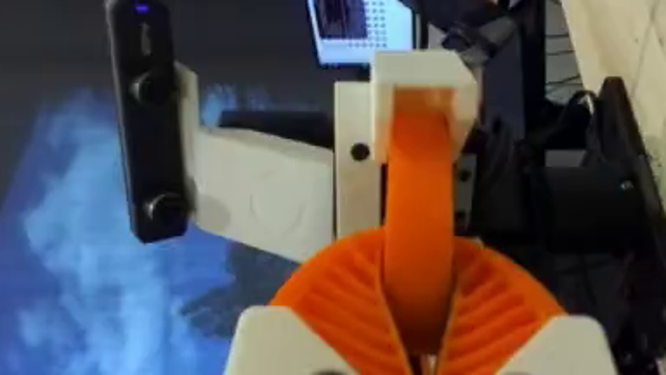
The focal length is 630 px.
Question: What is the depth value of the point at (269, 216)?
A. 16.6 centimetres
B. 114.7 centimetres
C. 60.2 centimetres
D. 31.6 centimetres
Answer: D

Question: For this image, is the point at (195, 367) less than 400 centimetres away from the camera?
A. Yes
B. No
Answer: A

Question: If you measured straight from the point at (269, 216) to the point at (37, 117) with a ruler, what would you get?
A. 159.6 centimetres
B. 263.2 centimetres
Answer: B

